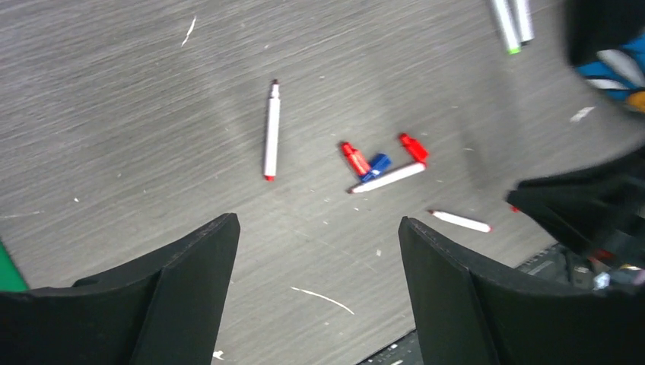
In the actual world, the point at x=401, y=263 is how far from the point at x=230, y=187 in cm? Round it. Write numbers in words.
twenty centimetres
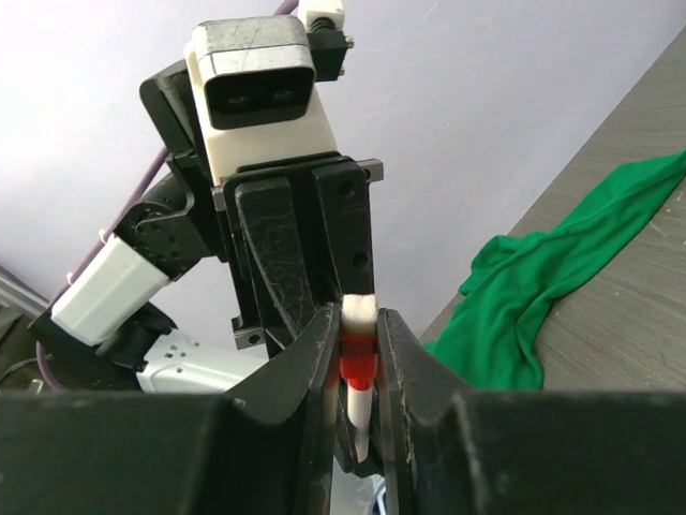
In the actual world, the point at x=518, y=314 is how far from the point at x=318, y=399 in cm? Round it. Write numbers in words.
forty-five centimetres
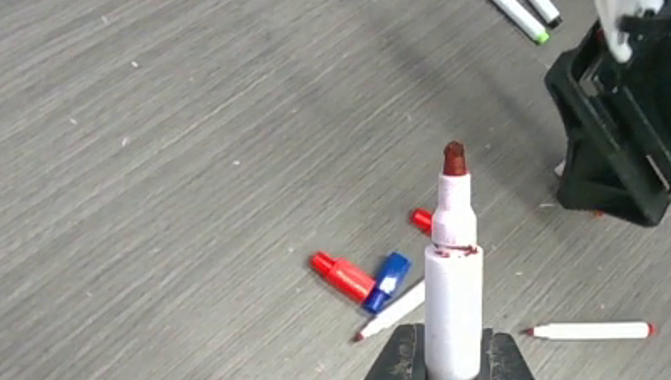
In the actual world, the point at x=474, y=101 is how far from the point at x=437, y=350 in cm? Round it. Write numbers in words.
thirty-five centimetres
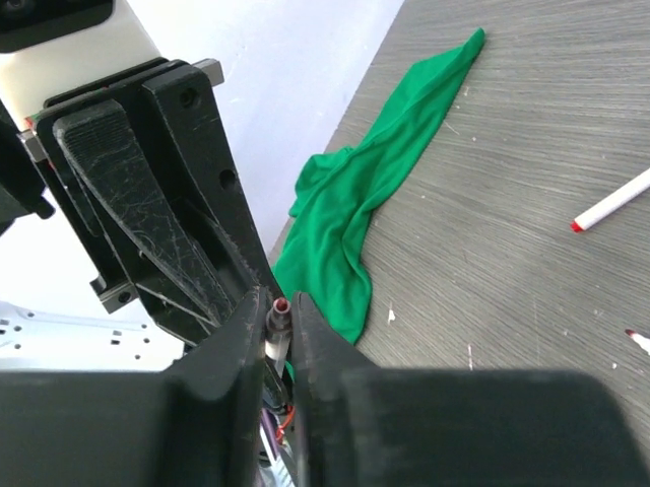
In the actual world, the point at x=535, y=275 is how far from the point at x=219, y=341 in cm? Round it. Write numbers in words.
twenty-nine centimetres
